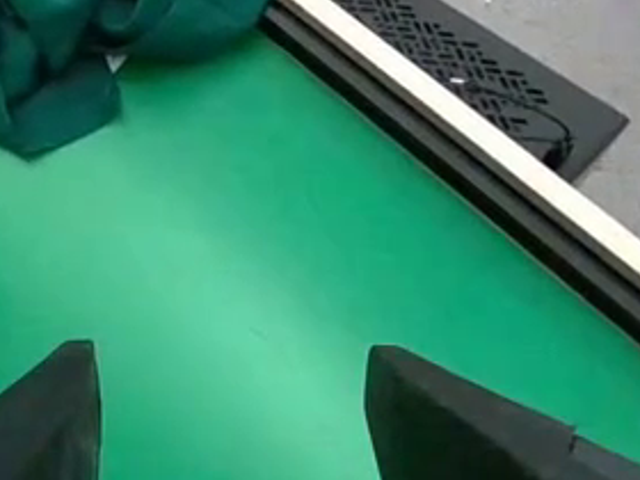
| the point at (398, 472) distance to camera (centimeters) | 10 |
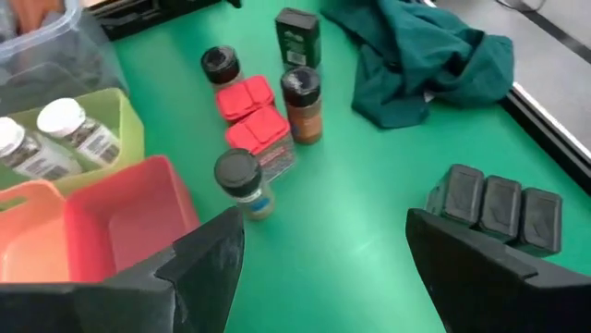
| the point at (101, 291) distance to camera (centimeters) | 4 |
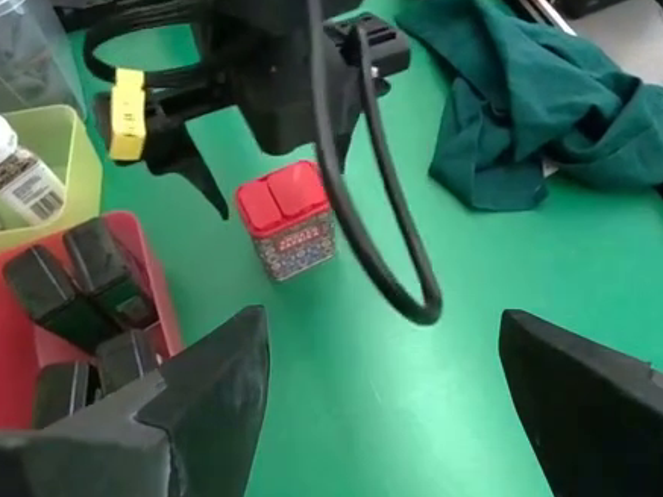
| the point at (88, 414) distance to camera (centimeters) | 6 |
